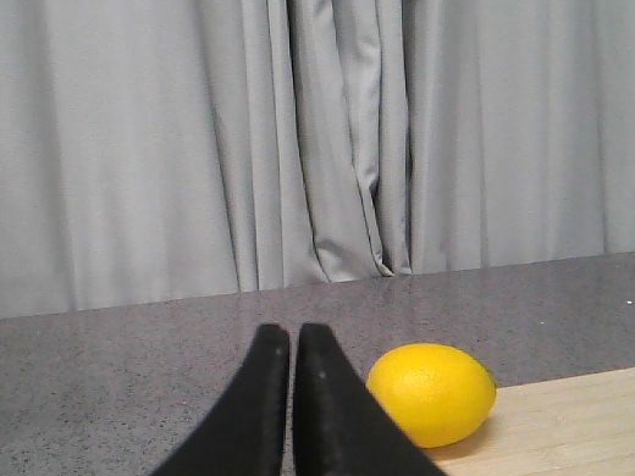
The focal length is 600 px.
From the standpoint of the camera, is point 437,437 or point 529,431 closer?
point 437,437

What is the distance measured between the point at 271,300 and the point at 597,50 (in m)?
0.554

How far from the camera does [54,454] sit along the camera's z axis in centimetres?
45.1

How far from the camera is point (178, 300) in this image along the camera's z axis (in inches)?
29.48

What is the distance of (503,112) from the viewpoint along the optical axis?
834 millimetres

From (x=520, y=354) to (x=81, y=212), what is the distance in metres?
0.516

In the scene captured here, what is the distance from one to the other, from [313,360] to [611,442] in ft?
1.295

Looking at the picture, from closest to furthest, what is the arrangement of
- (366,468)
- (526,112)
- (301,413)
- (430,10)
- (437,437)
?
(366,468) → (301,413) → (437,437) → (430,10) → (526,112)

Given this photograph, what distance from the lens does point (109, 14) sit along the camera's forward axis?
670 millimetres

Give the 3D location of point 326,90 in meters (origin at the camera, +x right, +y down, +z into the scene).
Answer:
(0.011, -0.176, 0.712)

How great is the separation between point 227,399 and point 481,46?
808 mm

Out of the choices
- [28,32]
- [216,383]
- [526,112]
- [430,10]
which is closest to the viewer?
[216,383]

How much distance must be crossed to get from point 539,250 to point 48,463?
26.72 inches

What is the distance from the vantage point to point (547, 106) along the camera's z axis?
816mm

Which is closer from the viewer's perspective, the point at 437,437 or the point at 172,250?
the point at 437,437

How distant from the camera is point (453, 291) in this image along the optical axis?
0.756 meters

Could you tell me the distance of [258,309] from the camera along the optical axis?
2.347 feet

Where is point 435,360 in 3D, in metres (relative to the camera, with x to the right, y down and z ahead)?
(0.077, 0.080, 0.404)

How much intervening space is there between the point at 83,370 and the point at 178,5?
404 millimetres

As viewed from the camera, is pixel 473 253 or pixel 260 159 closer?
pixel 260 159

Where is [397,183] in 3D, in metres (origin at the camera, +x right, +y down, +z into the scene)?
(0.102, -0.070, 0.769)

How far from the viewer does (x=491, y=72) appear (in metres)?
0.820

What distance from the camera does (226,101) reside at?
0.730 meters
